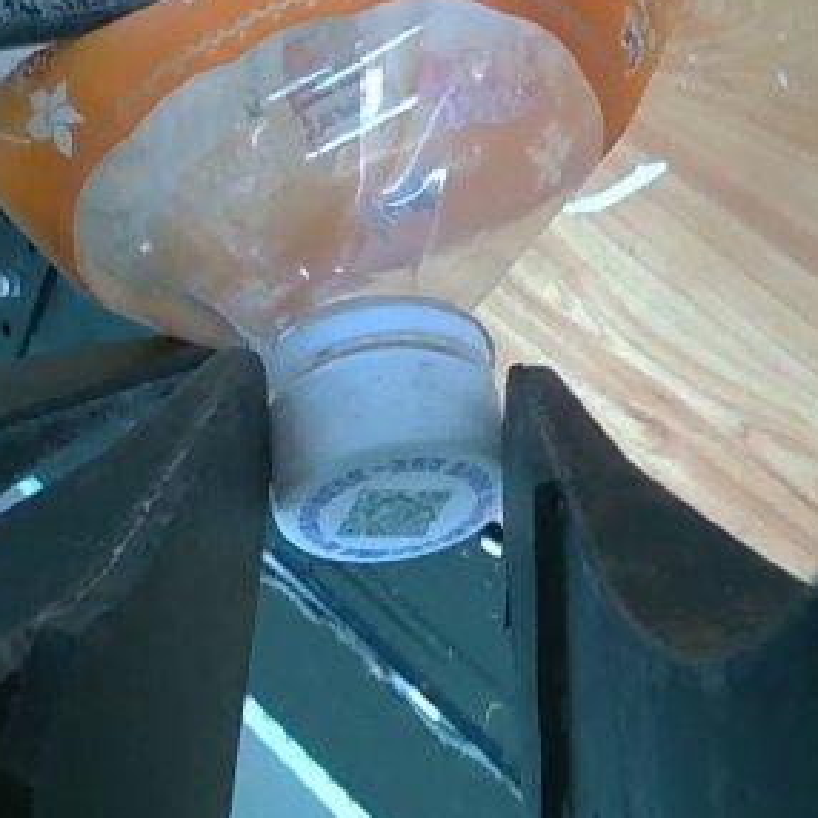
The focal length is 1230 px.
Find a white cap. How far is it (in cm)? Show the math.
Pixel: (381, 370)
Edge pixels: (381, 301), (391, 558)
Span in pixels = √((391 − 381)² + (558 − 301)²) = 257 px
Real span ≈ 3.1 cm
Depth = focal length × real span / span in pixels = 1230 × 3.1 / 257 = 14.8 cm
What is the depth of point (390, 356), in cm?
14.2
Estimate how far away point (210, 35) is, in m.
0.166
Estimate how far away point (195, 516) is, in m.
0.113
